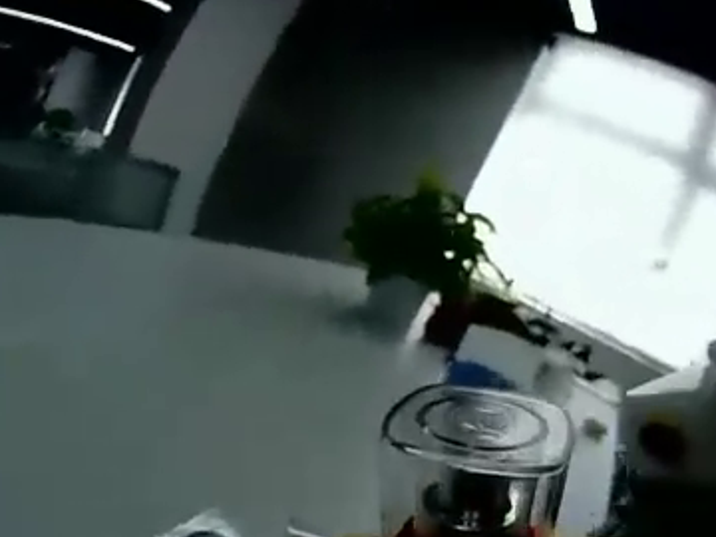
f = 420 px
What's the camera's distance to pixel 539,78? A rough figure will do. Use a full sentence. As far as I can tell, pixel 539,78 is 2.2 m from the camera.
From the camera, how far is pixel 557,231? A rough figure will do. Use a full sentence. The distance between the lens and pixel 557,231 is 2.1 m.
How far is pixel 547,207 located from pixel 420,408? A rough figure will do. Use a full sentence. The actual distance between pixel 547,207 and pixel 420,408 is close to 2.3 m.
